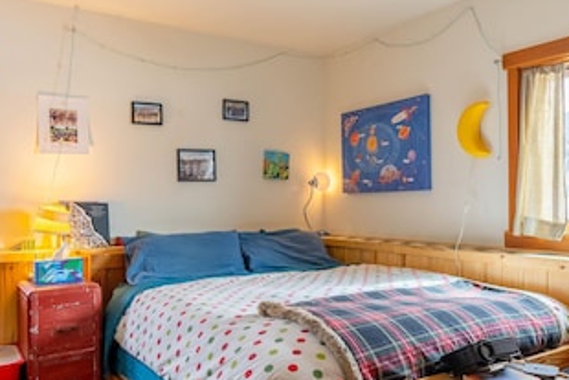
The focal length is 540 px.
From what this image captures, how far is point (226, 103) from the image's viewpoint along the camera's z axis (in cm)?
396

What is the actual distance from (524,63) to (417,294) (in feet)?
4.64

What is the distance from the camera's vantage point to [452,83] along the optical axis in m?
3.21

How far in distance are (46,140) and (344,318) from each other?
2.36 meters

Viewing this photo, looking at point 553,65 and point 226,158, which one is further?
point 226,158

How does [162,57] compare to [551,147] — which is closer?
[551,147]

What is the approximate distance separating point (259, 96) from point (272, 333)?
2618 mm

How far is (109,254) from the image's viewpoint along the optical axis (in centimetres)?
332

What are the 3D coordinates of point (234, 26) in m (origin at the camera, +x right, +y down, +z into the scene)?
(-0.33, -1.12, 3.72)

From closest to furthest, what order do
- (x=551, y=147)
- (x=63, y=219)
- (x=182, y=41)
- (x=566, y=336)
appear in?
(x=566, y=336) < (x=551, y=147) < (x=63, y=219) < (x=182, y=41)

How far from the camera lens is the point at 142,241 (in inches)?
128

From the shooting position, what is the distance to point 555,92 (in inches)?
103

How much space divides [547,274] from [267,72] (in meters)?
2.55

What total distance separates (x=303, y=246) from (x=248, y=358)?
1993 mm

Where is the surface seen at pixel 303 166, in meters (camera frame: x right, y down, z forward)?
(0.17, -0.19, 4.29)

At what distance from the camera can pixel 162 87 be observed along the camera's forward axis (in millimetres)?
3734

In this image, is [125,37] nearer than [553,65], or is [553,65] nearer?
[553,65]

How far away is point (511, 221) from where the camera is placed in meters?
2.81

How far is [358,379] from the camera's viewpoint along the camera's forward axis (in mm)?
1604

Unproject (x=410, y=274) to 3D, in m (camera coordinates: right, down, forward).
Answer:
(0.70, 0.47, 2.90)

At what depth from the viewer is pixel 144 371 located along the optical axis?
8.00 ft

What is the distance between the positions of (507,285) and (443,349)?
3.49 ft

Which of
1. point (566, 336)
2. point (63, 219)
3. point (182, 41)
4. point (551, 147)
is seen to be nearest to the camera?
point (566, 336)
